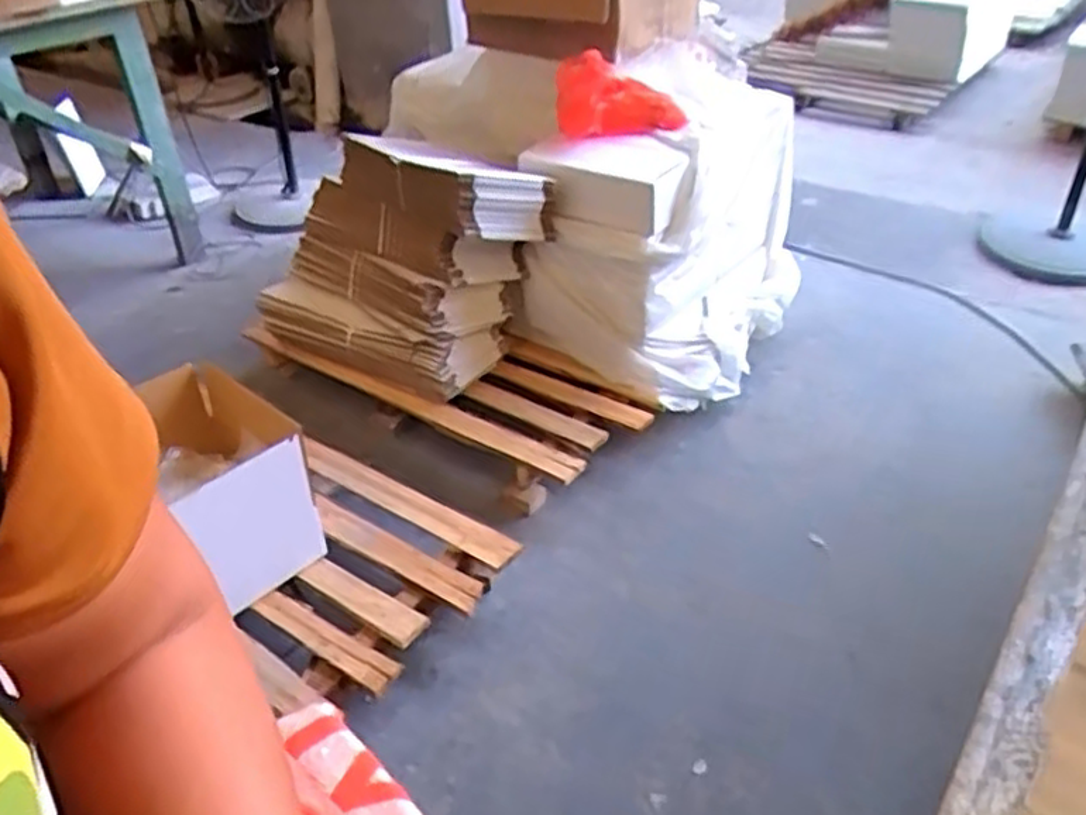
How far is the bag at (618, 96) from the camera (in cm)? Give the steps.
Endpoints: (556, 117), (686, 117)
Physical size ≈ 26.0 cm
Size in pixels = 686 - 556 = 130 px
Focal length ≈ 870 px
Depth = focal length × physical size / size in pixels = 870 × 26.0 / 130 = 174.0 cm
